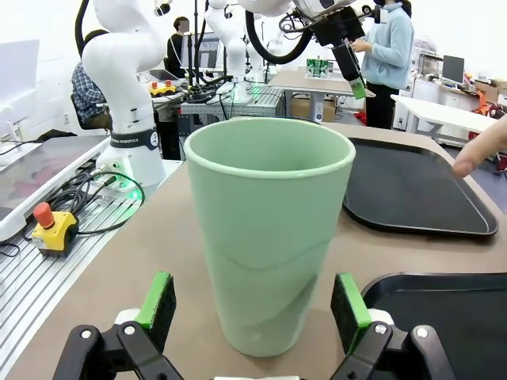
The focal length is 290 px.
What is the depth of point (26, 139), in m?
2.026
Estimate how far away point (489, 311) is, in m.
0.204
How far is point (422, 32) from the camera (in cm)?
360.3
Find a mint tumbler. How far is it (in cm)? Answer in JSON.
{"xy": [270, 177], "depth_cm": 10.9}
